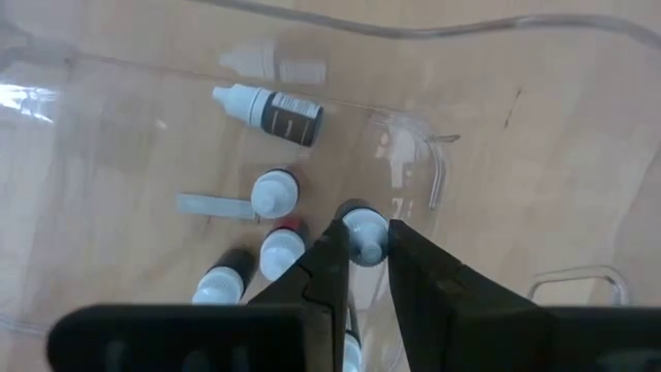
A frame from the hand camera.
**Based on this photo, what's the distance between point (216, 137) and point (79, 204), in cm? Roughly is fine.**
8 centimetres.

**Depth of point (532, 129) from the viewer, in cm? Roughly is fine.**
16 centimetres.

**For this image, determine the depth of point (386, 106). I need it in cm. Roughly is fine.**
16 centimetres.

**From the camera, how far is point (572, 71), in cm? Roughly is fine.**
15 centimetres.

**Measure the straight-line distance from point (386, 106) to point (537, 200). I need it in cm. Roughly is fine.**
9 centimetres.

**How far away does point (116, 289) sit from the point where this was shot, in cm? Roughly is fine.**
17 centimetres.

